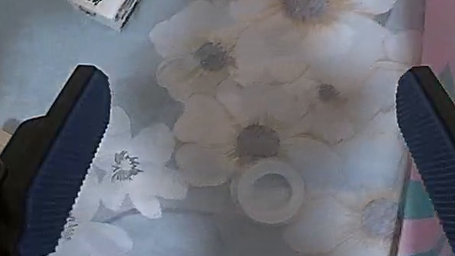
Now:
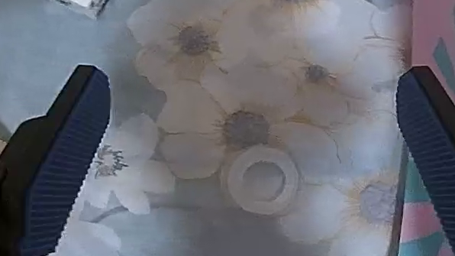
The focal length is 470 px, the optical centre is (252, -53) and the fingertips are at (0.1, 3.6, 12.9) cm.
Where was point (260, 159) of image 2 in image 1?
[269, 171]
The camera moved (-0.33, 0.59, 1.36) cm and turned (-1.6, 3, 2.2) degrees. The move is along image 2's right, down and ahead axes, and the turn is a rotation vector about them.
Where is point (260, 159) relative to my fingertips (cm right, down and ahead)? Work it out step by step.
Same point in image 1: (269, 171)
Lens distortion: too large to triangulate
Depth ≈ 25.0 cm
Right of the camera ≈ 0.5 cm
Down from the camera ≈ 12.1 cm
From the fingertips = (right, down, depth) - fingertips = (0.5, 12.1, 25.0) - (0.1, 3.6, 12.9) = (0.4, 8.5, 12.1) cm
Between the fingers? no
